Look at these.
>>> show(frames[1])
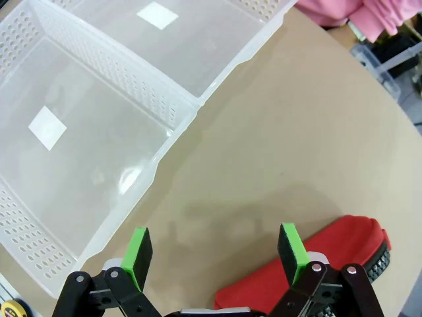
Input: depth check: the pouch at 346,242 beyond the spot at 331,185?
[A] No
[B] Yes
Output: [A] No
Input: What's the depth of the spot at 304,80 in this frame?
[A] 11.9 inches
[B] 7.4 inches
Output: [A] 11.9 inches
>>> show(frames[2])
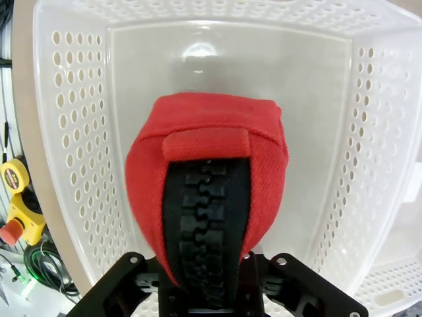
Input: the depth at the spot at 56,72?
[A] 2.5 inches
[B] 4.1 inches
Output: [B] 4.1 inches
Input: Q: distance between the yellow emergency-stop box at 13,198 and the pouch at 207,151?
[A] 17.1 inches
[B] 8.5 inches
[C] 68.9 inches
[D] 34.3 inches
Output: [A] 17.1 inches
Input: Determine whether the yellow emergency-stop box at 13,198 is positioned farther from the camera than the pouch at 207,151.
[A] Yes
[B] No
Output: [A] Yes
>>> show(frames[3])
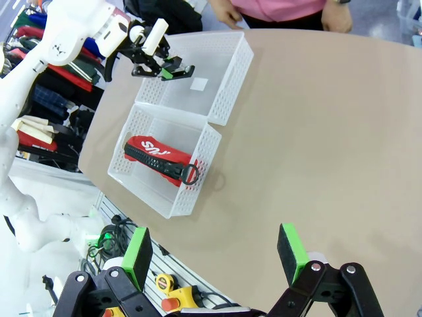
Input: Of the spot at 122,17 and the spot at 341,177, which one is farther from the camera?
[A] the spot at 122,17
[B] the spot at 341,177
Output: [A] the spot at 122,17
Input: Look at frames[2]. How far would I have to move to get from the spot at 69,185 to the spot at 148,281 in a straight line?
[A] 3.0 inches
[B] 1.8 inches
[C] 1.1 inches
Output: [A] 3.0 inches
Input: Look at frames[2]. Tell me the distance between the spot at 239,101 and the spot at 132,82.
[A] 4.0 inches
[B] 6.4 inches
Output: [A] 4.0 inches
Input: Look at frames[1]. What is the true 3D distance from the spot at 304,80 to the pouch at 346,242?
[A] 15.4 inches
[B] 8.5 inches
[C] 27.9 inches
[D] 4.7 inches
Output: [B] 8.5 inches
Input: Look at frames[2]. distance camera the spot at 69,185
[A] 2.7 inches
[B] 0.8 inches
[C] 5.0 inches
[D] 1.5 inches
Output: [C] 5.0 inches
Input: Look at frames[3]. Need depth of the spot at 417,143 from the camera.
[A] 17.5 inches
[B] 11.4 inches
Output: [B] 11.4 inches
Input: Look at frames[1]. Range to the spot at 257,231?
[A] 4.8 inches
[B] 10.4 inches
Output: [B] 10.4 inches
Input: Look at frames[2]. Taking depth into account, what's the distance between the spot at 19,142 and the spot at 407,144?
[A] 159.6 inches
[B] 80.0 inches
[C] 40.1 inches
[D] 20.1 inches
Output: [D] 20.1 inches
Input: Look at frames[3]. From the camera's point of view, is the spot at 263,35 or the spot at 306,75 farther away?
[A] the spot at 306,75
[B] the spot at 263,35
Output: [B] the spot at 263,35
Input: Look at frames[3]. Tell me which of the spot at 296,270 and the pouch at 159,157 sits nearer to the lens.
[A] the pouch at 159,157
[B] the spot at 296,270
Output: [B] the spot at 296,270
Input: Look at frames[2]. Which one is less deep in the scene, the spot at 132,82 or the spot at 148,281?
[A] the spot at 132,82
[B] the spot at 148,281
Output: [B] the spot at 148,281
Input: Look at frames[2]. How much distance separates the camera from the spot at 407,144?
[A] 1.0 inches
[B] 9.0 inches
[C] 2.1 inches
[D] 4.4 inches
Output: [D] 4.4 inches
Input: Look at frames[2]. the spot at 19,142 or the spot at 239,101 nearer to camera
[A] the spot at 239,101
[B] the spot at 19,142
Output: [A] the spot at 239,101
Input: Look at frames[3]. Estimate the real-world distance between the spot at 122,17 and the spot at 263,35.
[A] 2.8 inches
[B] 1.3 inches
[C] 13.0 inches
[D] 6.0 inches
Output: [C] 13.0 inches
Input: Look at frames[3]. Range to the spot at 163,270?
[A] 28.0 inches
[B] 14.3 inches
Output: [A] 28.0 inches
